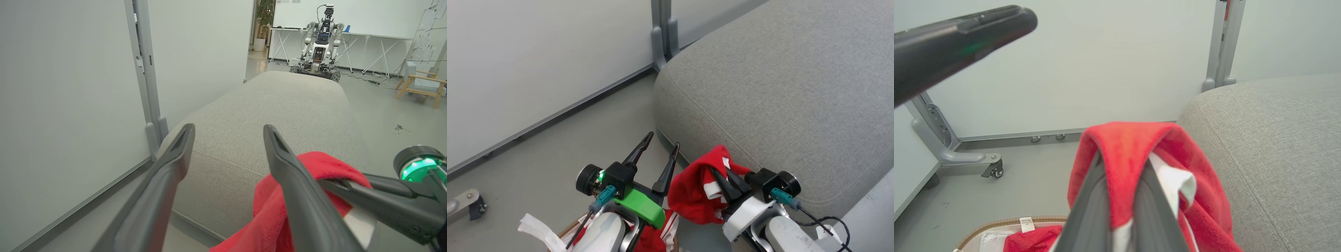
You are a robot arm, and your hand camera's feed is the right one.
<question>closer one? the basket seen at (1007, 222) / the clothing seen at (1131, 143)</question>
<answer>The clothing is closer to the camera.</answer>
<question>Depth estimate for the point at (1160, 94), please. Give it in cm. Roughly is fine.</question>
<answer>73 cm from the camera.</answer>
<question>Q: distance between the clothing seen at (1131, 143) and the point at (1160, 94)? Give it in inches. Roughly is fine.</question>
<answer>Approximately 26 in.</answer>
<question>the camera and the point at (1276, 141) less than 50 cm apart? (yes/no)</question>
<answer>Yes.</answer>
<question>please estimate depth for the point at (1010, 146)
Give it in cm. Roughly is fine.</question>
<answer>It's roughly 88 cm from the lens.</answer>
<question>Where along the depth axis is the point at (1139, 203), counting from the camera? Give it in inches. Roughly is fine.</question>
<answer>That's 3 in.</answer>
